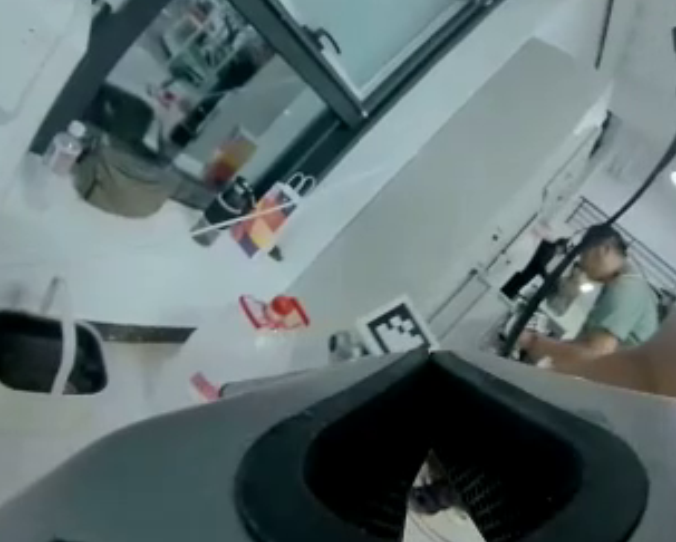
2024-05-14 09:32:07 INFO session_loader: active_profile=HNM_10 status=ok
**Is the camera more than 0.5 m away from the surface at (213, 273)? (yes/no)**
yes

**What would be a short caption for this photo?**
Tilted wrist-camera view of a workspace

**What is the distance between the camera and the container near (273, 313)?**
0.910 m

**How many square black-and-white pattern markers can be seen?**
There is one square black-and-white marker.

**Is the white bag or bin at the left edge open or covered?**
It is open, with its dark inside showing.

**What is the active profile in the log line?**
The active profile is HNM_10.

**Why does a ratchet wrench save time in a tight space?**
It can turn a bolt with short back-and-forth swings without being lifted off and refitted each time.

